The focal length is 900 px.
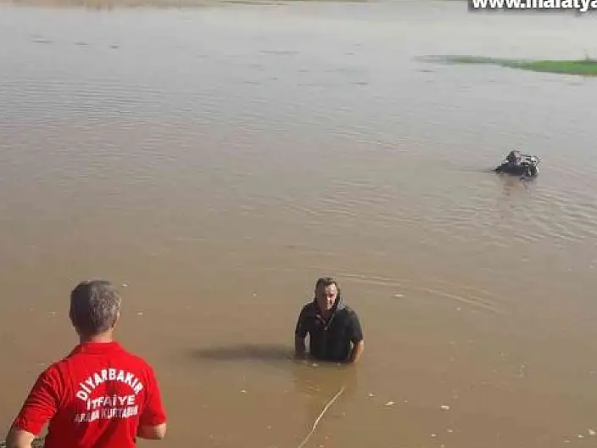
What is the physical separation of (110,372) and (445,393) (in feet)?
15.1

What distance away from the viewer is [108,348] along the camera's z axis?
11.5 ft

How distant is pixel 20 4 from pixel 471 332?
129ft

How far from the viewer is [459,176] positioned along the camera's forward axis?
15236 mm

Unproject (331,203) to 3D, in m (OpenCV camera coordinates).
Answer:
(0.48, -0.30, 12.99)

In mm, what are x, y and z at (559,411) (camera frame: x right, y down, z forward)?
(2134, 1531, 7404)

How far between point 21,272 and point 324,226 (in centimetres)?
418

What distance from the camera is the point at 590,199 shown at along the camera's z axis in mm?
14243

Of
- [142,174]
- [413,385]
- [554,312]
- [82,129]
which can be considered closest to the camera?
[413,385]

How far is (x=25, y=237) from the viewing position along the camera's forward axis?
10.5 meters

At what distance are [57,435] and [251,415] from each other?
11.6ft

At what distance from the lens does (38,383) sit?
3438 mm

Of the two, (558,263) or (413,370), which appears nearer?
(413,370)

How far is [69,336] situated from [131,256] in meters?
2.29

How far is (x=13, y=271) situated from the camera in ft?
30.8

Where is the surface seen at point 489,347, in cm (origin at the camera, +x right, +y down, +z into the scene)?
(181, 117, 856)

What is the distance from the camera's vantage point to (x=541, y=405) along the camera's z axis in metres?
7.49

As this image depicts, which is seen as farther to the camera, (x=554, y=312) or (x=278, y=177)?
(x=278, y=177)

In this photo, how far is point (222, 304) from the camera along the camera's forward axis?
29.8ft

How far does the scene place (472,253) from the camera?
11.4 metres

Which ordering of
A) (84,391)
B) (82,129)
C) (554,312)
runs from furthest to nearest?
(82,129), (554,312), (84,391)

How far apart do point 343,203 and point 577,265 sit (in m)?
3.47

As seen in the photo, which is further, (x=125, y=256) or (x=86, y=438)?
(x=125, y=256)
